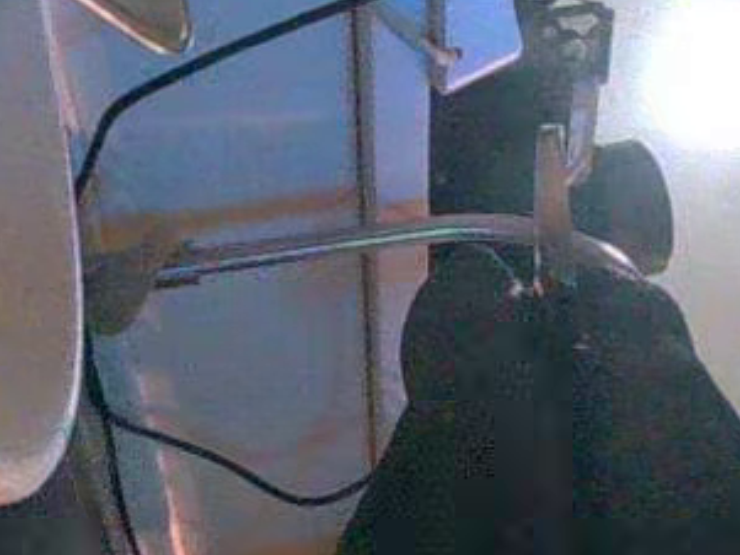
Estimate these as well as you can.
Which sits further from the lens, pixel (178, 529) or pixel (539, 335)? Comparing pixel (178, 529) and pixel (539, 335), the more distant object is pixel (178, 529).
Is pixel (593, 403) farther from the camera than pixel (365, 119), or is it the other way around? In terms of distance to the camera, between pixel (593, 403) and pixel (365, 119) the larger belongs to pixel (365, 119).
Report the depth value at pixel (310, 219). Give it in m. From the lens, pixel (310, 219) is about 0.584 m away.
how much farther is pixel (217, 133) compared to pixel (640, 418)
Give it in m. Along the optical axis, pixel (217, 133) is offset behind pixel (640, 418) by 0.468 m.
